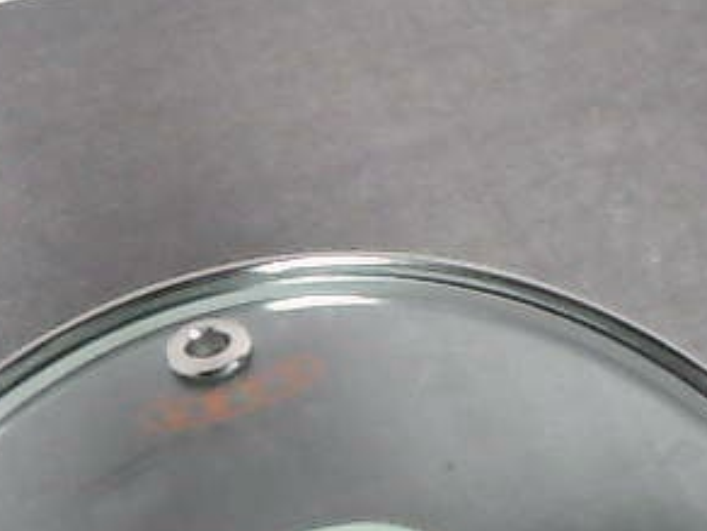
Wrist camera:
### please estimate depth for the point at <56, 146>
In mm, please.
482 millimetres

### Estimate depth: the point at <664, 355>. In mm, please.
169 millimetres

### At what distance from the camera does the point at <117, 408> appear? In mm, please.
159 millimetres

